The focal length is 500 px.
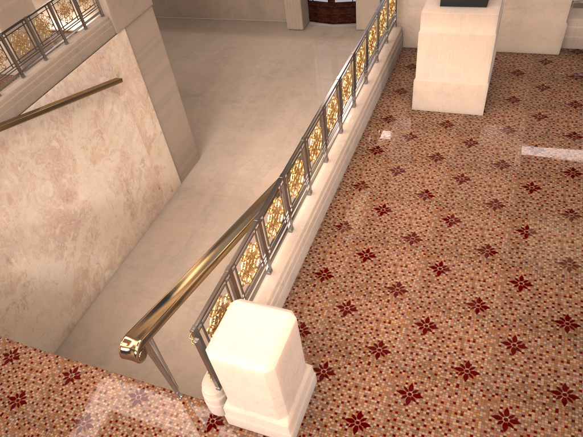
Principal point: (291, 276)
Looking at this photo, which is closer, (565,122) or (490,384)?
(490,384)

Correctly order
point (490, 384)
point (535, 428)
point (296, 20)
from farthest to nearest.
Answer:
point (296, 20)
point (490, 384)
point (535, 428)

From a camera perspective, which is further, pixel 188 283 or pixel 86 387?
pixel 86 387

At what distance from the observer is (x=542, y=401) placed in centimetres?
301

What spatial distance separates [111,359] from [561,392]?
5.99 meters

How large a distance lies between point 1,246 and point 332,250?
4.53 metres

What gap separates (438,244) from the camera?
12.9 ft

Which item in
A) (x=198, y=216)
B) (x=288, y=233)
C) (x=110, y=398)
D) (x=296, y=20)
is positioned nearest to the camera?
(x=110, y=398)

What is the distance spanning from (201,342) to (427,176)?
8.93 feet

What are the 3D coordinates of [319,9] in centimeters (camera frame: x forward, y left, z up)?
(1336, -74, 709)

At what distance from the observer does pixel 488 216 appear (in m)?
4.07

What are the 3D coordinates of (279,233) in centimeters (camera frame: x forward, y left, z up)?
(363, 8, 31)

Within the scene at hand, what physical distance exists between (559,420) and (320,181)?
8.09ft

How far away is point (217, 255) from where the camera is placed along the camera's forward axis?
3.36 metres

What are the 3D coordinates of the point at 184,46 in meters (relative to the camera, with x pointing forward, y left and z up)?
(13.78, 2.95, 6.31)

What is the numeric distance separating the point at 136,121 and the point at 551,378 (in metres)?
7.26

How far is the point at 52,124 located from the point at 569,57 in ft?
20.7

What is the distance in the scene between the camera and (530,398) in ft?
9.96

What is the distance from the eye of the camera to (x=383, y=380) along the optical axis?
3229mm

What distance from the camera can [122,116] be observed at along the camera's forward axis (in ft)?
25.7

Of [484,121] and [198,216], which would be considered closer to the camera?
[484,121]

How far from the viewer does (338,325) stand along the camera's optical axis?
3.55 meters

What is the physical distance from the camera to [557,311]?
11.2 ft
